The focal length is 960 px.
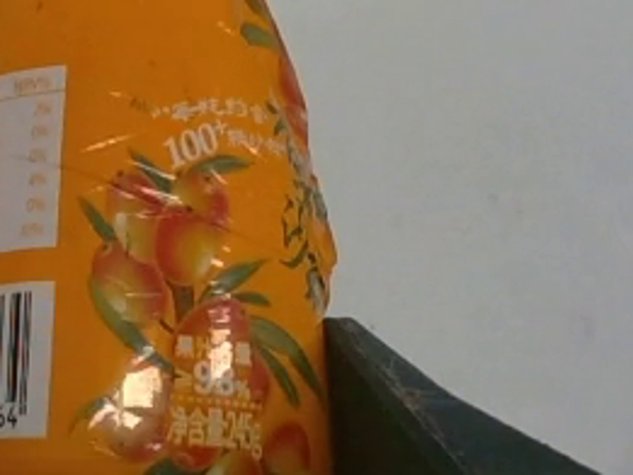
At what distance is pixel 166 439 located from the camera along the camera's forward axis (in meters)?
0.110

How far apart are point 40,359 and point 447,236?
0.458 meters

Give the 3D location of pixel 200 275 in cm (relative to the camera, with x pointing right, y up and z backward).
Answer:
(-1.5, -0.5, -12.1)

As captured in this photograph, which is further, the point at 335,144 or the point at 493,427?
the point at 335,144

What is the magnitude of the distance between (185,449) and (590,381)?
48.2 centimetres

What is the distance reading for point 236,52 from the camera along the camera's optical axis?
0.458ft

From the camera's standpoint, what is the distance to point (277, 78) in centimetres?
14.8

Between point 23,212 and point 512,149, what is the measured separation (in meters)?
0.513

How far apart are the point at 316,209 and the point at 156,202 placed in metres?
0.031

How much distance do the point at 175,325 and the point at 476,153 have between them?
491mm

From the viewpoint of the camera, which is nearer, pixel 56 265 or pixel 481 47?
pixel 56 265

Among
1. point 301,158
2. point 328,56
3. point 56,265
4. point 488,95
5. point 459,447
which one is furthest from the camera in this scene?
point 488,95

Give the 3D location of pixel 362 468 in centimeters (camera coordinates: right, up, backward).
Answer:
(0.5, -2.9, -12.1)

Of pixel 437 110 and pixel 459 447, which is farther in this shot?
pixel 437 110

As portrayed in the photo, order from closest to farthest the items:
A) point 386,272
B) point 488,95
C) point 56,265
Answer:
point 56,265 < point 386,272 < point 488,95

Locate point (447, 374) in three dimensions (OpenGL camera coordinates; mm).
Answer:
(67, -72, -520)

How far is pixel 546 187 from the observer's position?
1.988ft

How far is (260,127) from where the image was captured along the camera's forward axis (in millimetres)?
137

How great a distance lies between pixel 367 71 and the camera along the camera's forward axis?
578mm

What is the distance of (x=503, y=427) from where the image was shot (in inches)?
4.02

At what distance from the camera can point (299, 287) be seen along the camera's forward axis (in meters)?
0.133

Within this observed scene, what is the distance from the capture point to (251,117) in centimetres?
13.6

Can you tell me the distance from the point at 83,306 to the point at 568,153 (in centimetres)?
54.7
